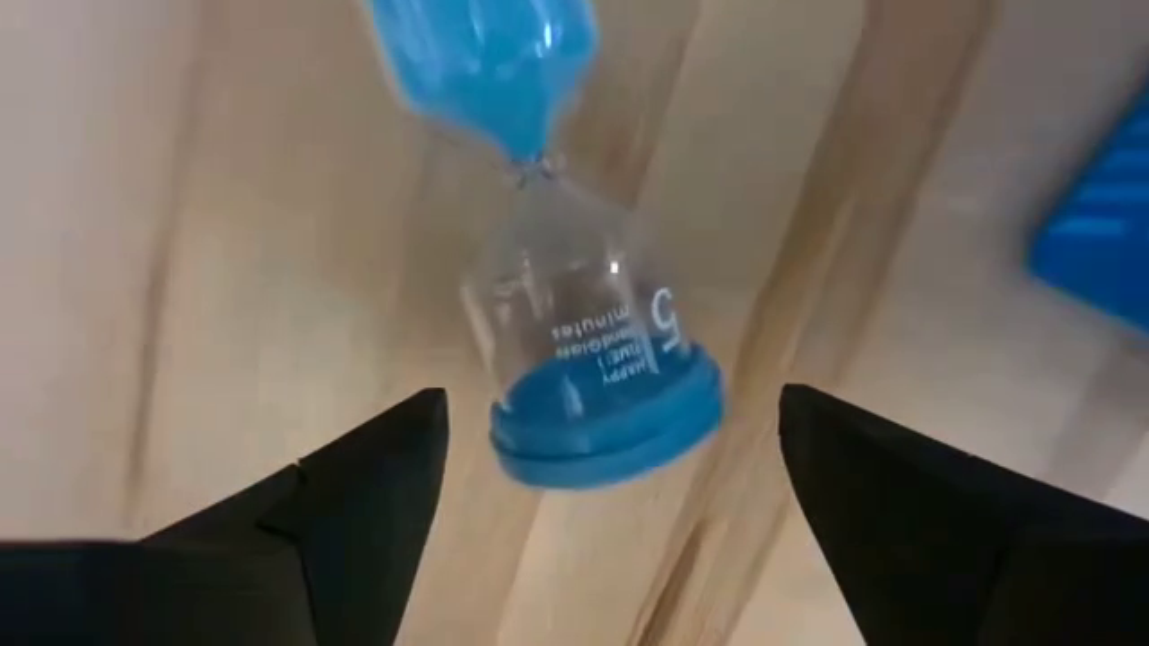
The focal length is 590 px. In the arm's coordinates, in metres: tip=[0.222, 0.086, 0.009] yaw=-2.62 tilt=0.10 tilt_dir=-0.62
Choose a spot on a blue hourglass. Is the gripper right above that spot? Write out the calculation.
Blue hourglass: pixel (566, 307)
Spot straight below the gripper: (627, 417)
Gap right in the image: about -0.011 m
Gap up in the image: about 0.021 m
Image right, in the arm's axes = (cos(yaw), sin(yaw)) = (cos(-2.62), sin(-2.62)) = (-0.867, -0.498)
Image up, in the arm's axes = (-sin(yaw), cos(yaw)) = (0.498, -0.867)
Move = gap right * image right + gap up * image up = -0.011 * (-0.867, -0.498) + 0.021 * (0.498, -0.867) = (0.020, -0.013) m
Target = tip + move = (0.222, 0.086) + (0.020, -0.013) = (0.242, 0.073) m
Length of the move = sqrt(0.020^2 + (-0.013)^2) = 0.024 m
Lined up (within 0.02 m)? 0.024 >= 0.02, so no
